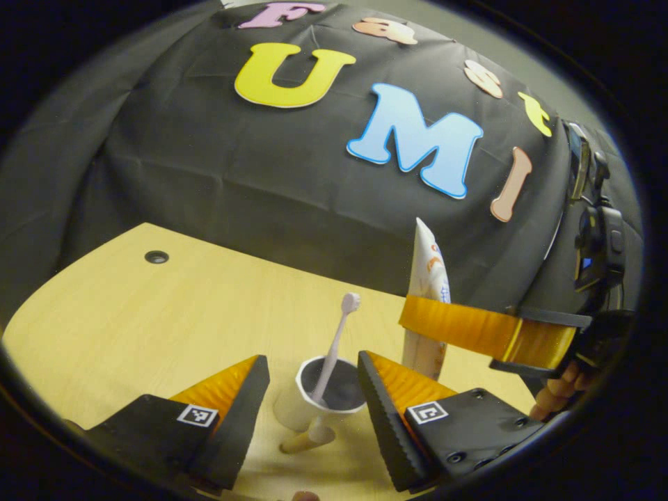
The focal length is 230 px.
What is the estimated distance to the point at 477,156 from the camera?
59.4cm

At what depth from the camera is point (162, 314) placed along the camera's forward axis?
0.276 metres

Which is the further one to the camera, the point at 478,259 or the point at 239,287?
the point at 478,259

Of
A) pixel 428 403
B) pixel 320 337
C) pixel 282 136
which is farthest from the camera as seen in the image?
pixel 282 136

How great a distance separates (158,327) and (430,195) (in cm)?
78.5

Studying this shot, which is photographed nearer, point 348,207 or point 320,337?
point 320,337

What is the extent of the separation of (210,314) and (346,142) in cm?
60.5

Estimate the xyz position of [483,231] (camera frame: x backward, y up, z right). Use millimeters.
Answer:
(-660, 80, 536)

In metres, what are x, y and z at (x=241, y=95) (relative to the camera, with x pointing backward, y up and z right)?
(-0.475, 0.540, -0.259)

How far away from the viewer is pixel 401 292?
2.457ft

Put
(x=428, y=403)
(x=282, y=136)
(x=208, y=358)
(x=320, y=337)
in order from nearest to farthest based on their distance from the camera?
(x=428, y=403) → (x=208, y=358) → (x=320, y=337) → (x=282, y=136)

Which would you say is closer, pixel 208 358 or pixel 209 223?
pixel 208 358

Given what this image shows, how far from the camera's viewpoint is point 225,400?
7.2 centimetres

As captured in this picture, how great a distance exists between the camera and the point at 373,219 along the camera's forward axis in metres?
0.670

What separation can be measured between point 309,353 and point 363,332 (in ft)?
0.495

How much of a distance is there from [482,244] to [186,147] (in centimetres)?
104.8

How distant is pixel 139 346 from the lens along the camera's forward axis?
19.5 centimetres

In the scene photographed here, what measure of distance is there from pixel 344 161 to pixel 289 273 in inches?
15.77

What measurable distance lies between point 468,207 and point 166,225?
1033 millimetres

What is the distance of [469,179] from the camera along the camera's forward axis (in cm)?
62.2

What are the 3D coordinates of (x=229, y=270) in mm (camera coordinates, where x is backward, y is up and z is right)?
(-507, -55, -257)

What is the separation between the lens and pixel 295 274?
615mm

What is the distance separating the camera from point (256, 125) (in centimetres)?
52.3
